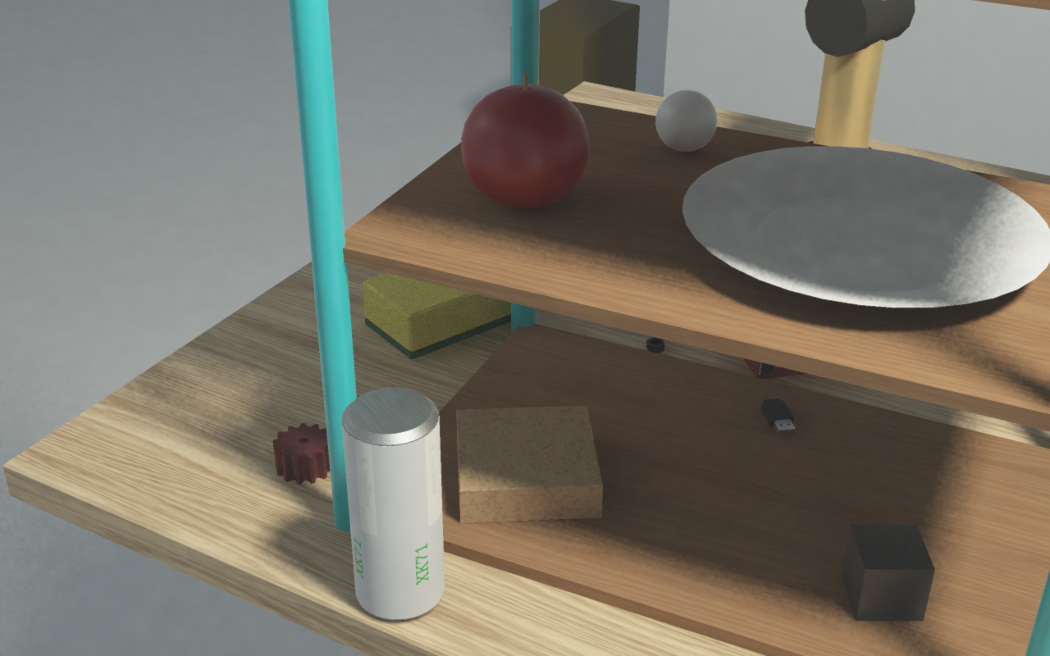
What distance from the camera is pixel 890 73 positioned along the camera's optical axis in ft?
6.953

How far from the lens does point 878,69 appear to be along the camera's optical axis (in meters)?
1.192

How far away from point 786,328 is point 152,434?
0.478 metres

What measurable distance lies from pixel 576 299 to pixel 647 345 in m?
0.342

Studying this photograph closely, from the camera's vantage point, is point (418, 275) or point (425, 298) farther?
point (425, 298)

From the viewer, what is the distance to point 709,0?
2.219m

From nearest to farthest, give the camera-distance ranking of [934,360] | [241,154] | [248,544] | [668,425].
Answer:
1. [934,360]
2. [248,544]
3. [668,425]
4. [241,154]

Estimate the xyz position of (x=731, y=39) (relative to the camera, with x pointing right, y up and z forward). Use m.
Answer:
(0.357, 0.500, 2.232)

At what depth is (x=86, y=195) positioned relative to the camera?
3310 mm

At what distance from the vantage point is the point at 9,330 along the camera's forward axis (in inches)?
107.83

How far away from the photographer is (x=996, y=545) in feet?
2.627

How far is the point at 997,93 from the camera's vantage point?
6.717 ft

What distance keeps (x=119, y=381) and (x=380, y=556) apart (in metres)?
1.986

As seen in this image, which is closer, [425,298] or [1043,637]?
[1043,637]

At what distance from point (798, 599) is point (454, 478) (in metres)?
0.237

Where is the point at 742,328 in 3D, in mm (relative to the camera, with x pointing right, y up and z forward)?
(110, 0, 651)

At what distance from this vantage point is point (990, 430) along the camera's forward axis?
0.921m

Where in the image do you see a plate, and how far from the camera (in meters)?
(867, 226), 0.742 meters

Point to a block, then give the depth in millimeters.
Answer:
[887, 572], 724 millimeters
